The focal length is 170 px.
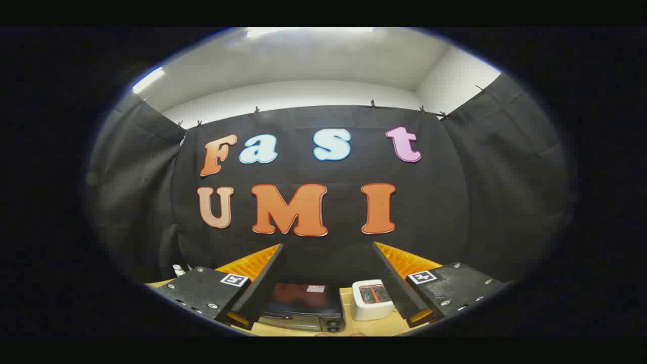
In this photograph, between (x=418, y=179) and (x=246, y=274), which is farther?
(x=418, y=179)

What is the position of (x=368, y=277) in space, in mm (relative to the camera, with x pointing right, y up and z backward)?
(203, -504, -694)

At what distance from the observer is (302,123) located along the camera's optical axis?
2.996 ft

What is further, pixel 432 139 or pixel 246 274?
pixel 432 139

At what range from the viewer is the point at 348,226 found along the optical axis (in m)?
0.763

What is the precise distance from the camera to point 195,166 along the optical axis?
2.888ft

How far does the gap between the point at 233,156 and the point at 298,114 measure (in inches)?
19.81

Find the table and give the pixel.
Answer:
[349,296]

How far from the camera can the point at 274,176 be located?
2.741ft

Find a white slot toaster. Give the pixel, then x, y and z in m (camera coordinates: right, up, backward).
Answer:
(372,299), at (0.156, -0.438, -0.431)

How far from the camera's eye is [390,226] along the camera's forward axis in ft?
2.497

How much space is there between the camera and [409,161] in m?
0.843

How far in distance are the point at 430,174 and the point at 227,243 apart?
124.3cm

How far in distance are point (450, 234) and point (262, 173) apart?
1149mm

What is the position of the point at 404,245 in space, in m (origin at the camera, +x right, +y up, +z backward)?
(0.394, -0.332, -0.735)

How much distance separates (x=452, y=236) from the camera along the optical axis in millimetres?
737

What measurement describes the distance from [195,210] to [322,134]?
0.976 meters

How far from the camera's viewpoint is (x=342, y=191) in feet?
2.628

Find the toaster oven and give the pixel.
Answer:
(303, 308)

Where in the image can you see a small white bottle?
(178, 270)
